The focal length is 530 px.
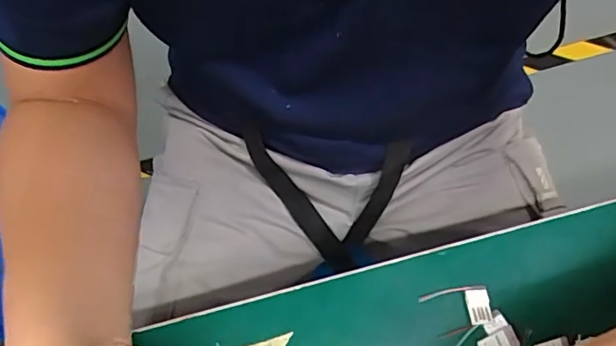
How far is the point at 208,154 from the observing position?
1.677ft

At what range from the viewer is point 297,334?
0.928 ft

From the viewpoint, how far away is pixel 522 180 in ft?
1.60

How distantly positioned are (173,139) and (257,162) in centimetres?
9.6

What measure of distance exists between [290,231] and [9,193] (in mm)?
269

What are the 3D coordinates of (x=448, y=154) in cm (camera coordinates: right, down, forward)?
(13.9, -1.9, 51.4)

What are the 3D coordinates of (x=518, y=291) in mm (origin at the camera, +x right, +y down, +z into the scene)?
(112, 63, 278)

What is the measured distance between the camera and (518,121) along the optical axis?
0.54 meters

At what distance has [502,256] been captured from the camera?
0.29 metres

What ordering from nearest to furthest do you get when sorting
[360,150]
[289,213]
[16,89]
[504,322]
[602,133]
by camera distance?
[504,322]
[16,89]
[360,150]
[289,213]
[602,133]

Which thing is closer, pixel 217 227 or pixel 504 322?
pixel 504 322

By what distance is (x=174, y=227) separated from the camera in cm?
49.0

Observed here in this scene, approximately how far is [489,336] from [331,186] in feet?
0.84

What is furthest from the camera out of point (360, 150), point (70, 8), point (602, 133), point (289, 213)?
point (602, 133)

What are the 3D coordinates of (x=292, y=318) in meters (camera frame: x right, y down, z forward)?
(-0.008, 0.079, 0.286)

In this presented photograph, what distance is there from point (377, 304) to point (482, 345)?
0.187ft

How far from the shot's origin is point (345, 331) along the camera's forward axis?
0.28m

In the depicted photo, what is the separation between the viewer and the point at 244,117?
470mm

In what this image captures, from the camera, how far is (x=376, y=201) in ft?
1.69

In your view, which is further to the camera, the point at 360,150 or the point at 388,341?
the point at 360,150

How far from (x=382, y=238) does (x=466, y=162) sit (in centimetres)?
11.9

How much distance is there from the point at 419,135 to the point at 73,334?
1.029ft
